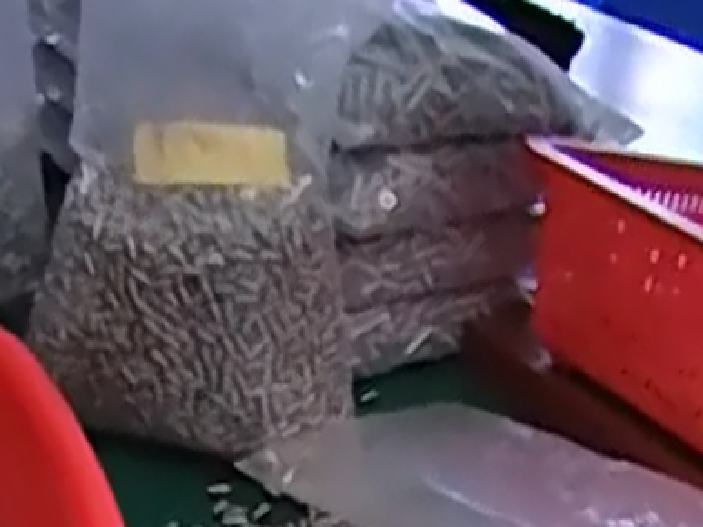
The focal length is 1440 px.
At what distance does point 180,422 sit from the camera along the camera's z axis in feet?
1.918

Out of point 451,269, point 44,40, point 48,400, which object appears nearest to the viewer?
point 48,400

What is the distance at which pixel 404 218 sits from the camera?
686mm

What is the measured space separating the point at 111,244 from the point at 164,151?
0.163ft

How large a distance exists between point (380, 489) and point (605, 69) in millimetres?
1573

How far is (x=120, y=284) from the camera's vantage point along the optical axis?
22.42 inches

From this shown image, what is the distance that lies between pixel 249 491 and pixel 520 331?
0.691 ft

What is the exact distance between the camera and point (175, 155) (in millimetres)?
596

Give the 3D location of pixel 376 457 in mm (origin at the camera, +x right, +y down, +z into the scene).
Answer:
(10, 79, 587)

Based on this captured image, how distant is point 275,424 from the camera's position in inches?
23.37

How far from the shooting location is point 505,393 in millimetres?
750

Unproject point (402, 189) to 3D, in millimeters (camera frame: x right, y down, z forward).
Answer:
(23, -34, 679)

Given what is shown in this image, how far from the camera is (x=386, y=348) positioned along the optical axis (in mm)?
716

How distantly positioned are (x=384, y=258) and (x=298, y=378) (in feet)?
0.387

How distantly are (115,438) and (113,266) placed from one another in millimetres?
83

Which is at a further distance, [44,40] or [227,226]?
[44,40]

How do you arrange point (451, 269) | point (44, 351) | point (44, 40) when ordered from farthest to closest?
1. point (44, 40)
2. point (451, 269)
3. point (44, 351)

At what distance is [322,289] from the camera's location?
59.8cm

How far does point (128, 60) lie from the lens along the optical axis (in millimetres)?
644

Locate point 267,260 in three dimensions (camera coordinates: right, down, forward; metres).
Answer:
(-0.033, -0.001, 0.569)

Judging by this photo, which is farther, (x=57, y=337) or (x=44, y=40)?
(x=44, y=40)

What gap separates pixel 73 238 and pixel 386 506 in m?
0.168
